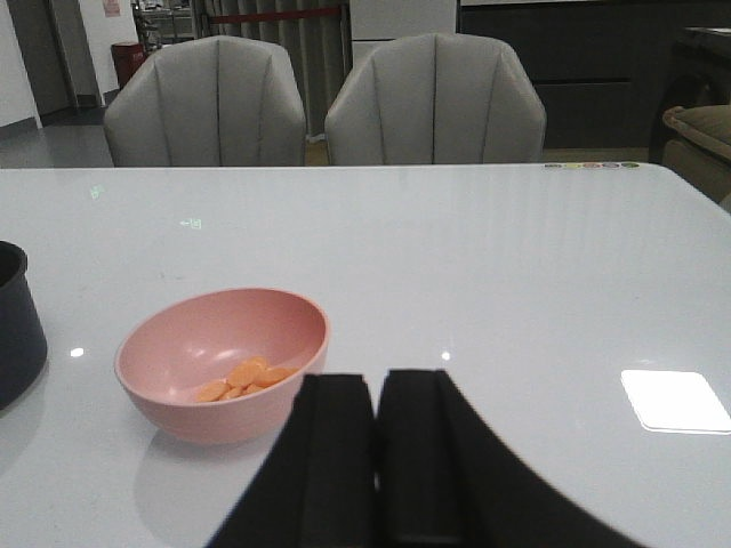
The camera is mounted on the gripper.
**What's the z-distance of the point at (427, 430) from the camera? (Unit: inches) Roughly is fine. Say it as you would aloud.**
four inches

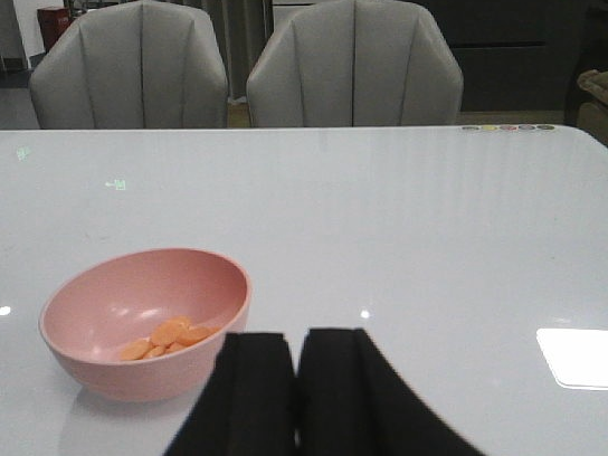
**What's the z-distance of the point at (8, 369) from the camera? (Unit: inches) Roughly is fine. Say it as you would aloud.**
fifteen inches

